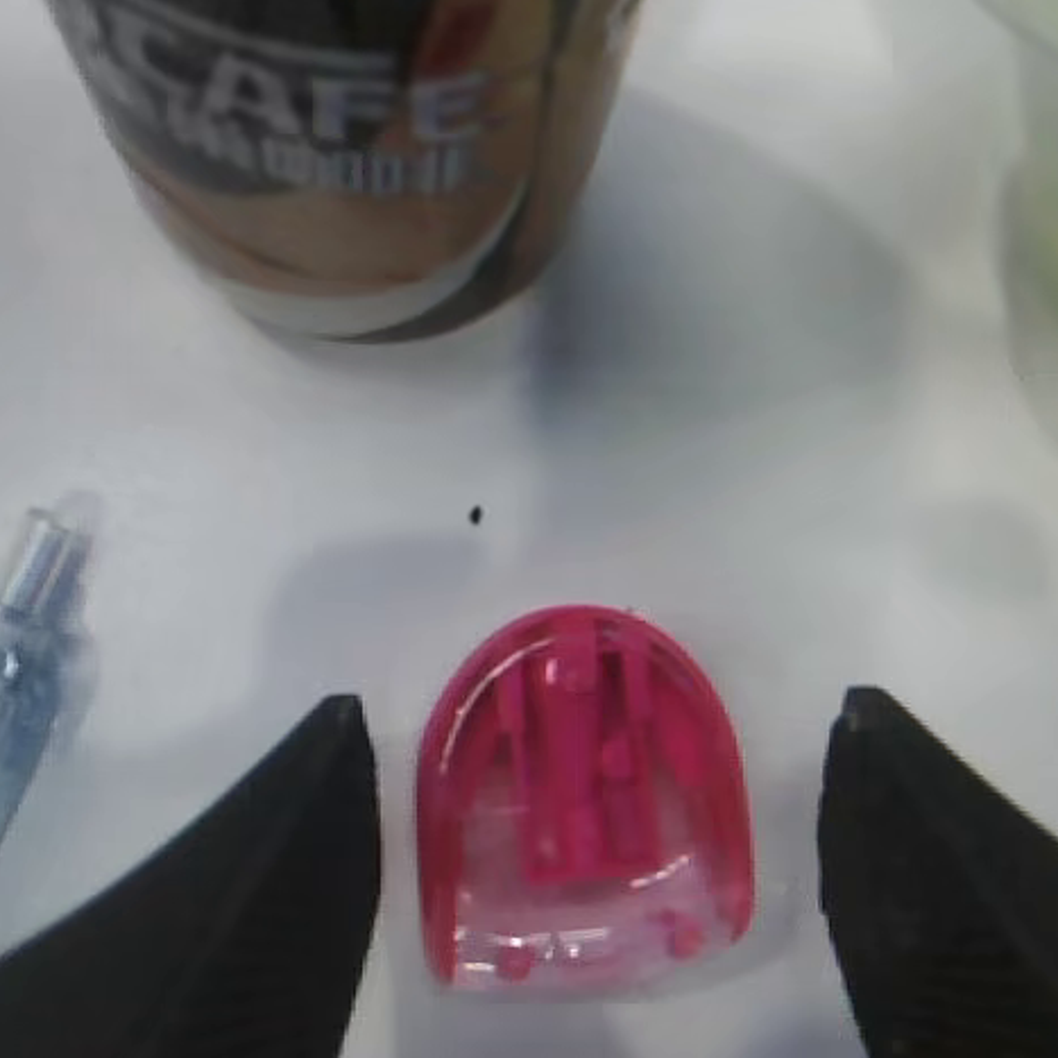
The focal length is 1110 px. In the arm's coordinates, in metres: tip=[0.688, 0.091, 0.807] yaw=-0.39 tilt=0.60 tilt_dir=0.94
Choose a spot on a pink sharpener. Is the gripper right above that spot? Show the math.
Pink sharpener: at (583, 800)
Going straight down, the gripper lands at: (587, 719)
Offset right in the picture ≈ -0.001 m
Offset up in the picture ≈ -0.009 m
Picture right, in the arm's axes = (cos(yaw), sin(yaw)) = (cos(-0.39), sin(-0.39)) = (0.925, -0.380)
Picture up, in the arm's axes = (-sin(yaw), cos(yaw)) = (0.380, 0.925)
Move = offset right * picture right + offset up * picture up = -0.001 * (0.925, -0.380) + (-0.009) * (0.380, 0.925) = (-0.004, -0.008) m
Target = tip + move = (0.688, 0.091) + (-0.004, -0.008) = (0.684, 0.083) m
Length of the move = sqrt((-0.004)^2 + (-0.008)^2) = 0.009 m
Lined up (within 0.02 m)? 0.009 < 0.02, so yes
